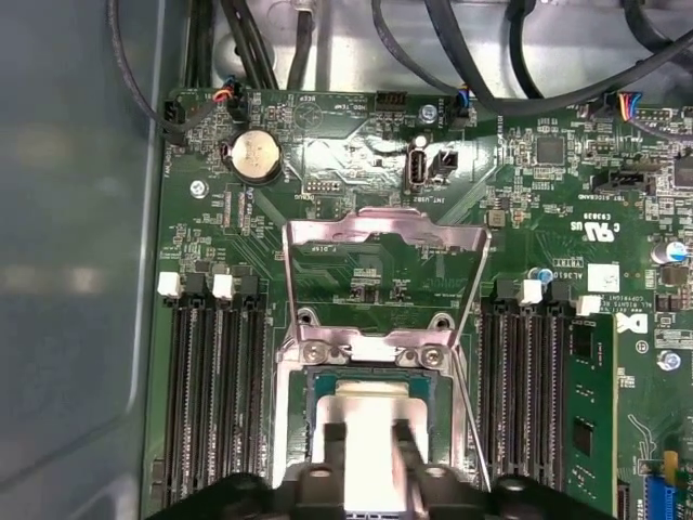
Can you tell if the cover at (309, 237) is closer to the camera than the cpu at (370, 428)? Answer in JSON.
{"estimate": true}
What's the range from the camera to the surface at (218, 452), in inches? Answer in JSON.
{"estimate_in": 7}
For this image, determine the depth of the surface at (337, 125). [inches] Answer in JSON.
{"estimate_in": 7}
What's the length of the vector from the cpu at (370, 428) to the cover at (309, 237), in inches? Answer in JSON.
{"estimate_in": 3}
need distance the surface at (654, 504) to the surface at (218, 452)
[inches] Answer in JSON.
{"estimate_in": 7}
